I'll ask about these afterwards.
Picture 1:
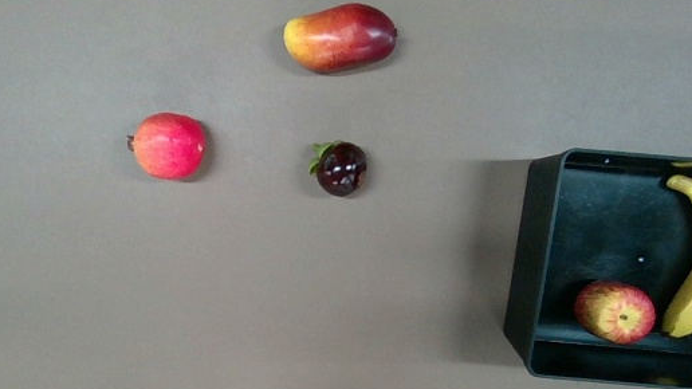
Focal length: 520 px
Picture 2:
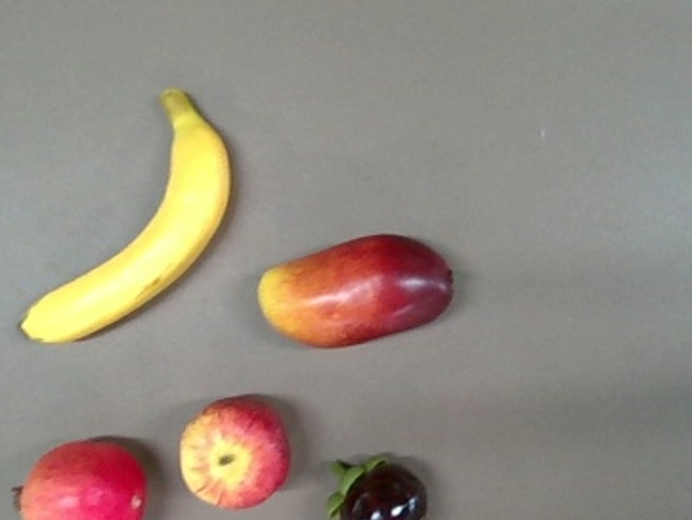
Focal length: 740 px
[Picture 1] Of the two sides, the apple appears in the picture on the right.
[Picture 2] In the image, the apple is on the left.
